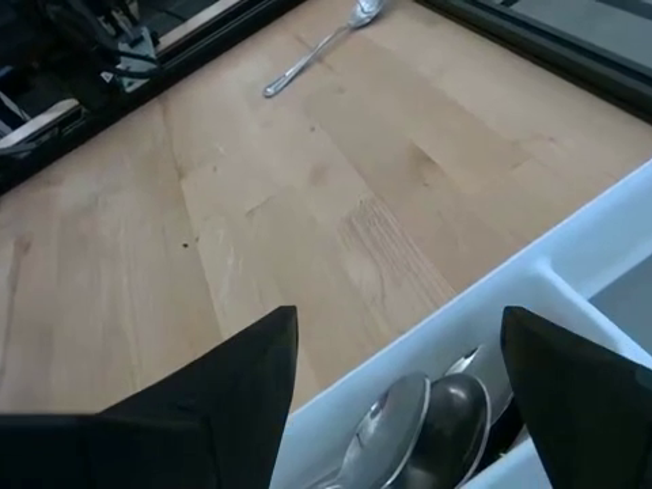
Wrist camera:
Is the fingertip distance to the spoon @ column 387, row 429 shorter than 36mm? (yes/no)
no
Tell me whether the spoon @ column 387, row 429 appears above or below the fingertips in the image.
below
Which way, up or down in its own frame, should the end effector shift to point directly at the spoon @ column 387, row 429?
down
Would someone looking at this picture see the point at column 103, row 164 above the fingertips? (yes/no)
yes
